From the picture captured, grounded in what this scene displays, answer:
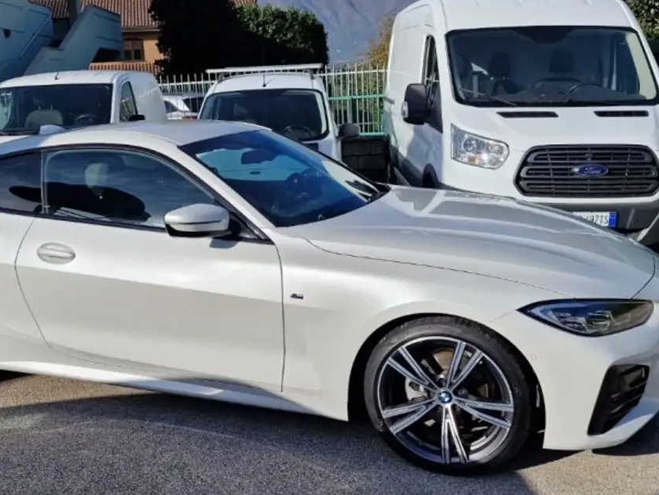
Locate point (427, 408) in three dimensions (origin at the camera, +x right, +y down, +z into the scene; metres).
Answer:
(0.43, 0.72, 3.58)

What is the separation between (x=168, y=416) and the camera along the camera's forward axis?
4.22m

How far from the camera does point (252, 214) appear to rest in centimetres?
384

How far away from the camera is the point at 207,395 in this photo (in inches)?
154

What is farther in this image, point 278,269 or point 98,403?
point 98,403

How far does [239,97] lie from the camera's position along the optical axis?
995 cm

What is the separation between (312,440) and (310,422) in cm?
21

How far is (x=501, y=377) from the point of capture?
345 cm

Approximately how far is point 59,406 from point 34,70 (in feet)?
57.6

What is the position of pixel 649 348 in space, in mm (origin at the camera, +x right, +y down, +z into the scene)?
(1369, 437, 3520)

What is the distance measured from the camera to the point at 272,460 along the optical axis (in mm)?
3742

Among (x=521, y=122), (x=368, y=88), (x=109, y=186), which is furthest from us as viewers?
(x=368, y=88)

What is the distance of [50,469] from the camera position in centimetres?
366

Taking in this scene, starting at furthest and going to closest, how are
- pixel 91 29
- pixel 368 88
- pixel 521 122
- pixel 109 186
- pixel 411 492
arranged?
pixel 91 29 > pixel 368 88 > pixel 521 122 > pixel 109 186 > pixel 411 492

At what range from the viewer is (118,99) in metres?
9.06

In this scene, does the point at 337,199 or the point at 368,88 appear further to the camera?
the point at 368,88

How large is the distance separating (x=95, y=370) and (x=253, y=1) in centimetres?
5209

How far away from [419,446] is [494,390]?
43 centimetres

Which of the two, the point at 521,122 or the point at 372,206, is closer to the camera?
the point at 372,206

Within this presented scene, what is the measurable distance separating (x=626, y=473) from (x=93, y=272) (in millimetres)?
2680

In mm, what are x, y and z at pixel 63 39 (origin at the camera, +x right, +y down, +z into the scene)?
(-7849, -6120, 22899)

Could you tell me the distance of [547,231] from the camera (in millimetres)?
4042

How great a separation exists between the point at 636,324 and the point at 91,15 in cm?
2374
